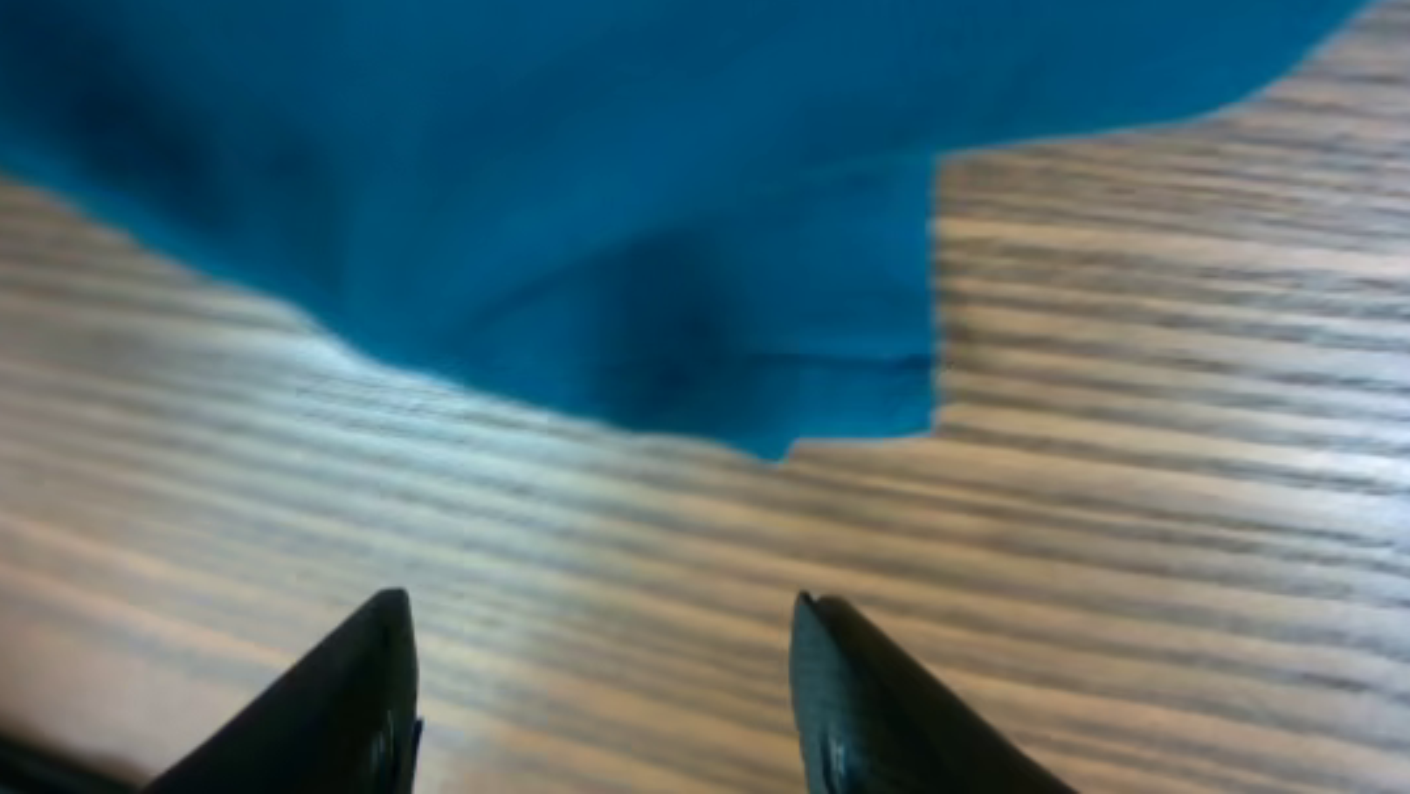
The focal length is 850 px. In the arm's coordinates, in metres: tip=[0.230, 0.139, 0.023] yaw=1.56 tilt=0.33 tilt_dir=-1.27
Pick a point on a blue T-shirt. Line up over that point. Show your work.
Blue T-shirt: pixel (530, 100)
Where the gripper would land: (696, 450)
Gap right in the picture ~ -0.024 m
Gap up in the picture ~ 0.049 m
Picture right, in the arm's axes = (cos(yaw), sin(yaw)) = (cos(1.56), sin(1.56)) = (0.011, 1.000)
Picture up, in the arm's axes = (-sin(yaw), cos(yaw)) = (-1.000, 0.011)
Move = gap right * picture right + gap up * picture up = -0.024 * (0.011, 1.000) + 0.049 * (-1.000, 0.011) = (-0.049, -0.023) m
Target = tip + move = (0.230, 0.139) + (-0.049, -0.023) = (0.181, 0.116) m
Distance to move = sqrt((-0.049)**2 + (-0.023)**2) = 0.054 m
Lined up before moving (within 0.02 m)? 0.054 >= 0.02, so no
